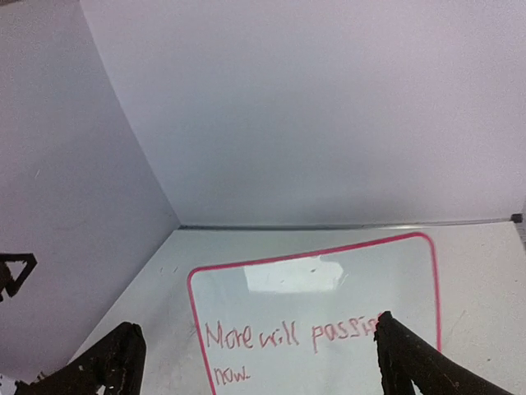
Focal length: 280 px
Input: Find the left/right offset of the whiteboard at (x=274, y=314) relative to the tips of the gripper. Round it.
Output: right: 1 in
Input: Distance from the jaw tips to the whiteboard at (x=274, y=314) along the approach axis? Round it.
Output: 8 in
